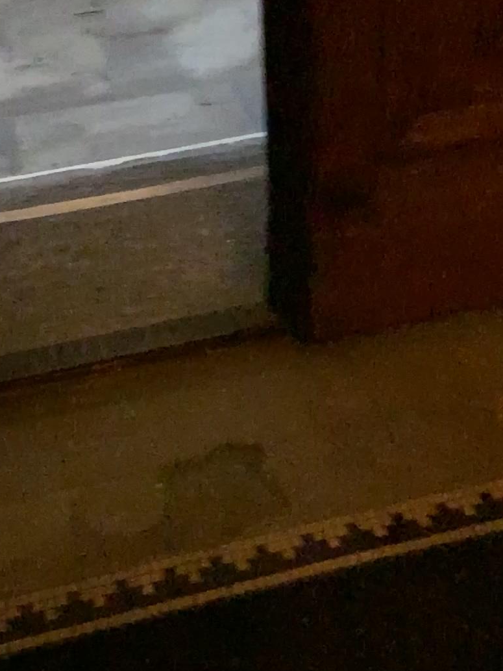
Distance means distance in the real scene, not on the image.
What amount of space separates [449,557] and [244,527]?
0.34 meters

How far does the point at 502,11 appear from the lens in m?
1.77

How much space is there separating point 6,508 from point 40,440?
168 mm

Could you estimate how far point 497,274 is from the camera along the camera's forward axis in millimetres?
2132

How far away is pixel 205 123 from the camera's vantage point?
4.32 metres

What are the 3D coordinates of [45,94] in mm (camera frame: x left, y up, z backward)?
(959, 1118, -4701)

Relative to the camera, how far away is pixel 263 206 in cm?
223

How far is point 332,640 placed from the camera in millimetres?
1635

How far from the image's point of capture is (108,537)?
1796 millimetres

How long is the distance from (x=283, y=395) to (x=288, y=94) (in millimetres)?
592

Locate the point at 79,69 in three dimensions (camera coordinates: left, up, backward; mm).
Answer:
(834, 1282, -4890)

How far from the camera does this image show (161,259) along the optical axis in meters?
2.35

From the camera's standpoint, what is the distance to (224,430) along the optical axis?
6.48 ft

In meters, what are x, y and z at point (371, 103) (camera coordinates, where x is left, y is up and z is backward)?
(-0.21, 0.41, -1.81)

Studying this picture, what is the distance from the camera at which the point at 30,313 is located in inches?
87.1
